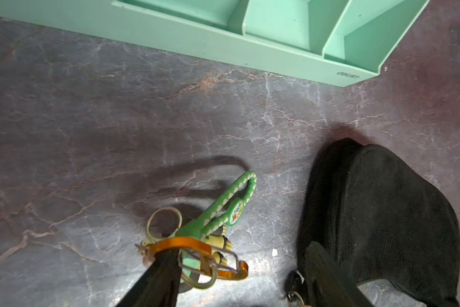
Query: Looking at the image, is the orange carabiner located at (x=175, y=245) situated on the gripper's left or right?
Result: left
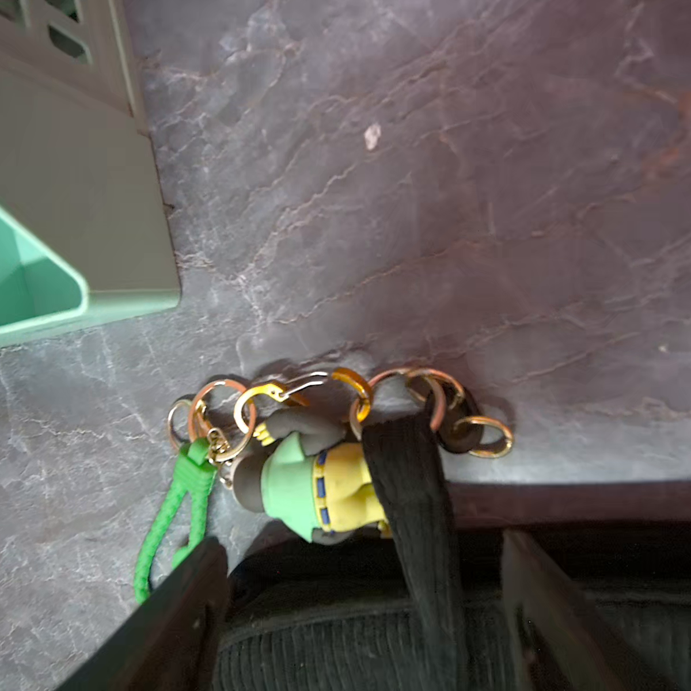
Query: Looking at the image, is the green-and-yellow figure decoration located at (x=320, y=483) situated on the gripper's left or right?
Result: left
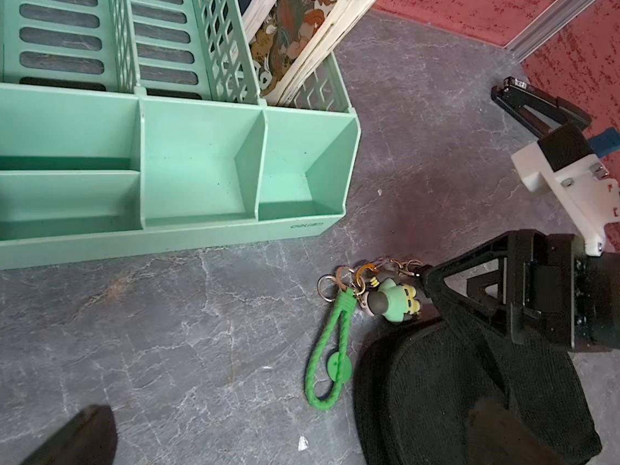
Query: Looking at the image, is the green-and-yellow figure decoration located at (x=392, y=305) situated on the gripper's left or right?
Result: right
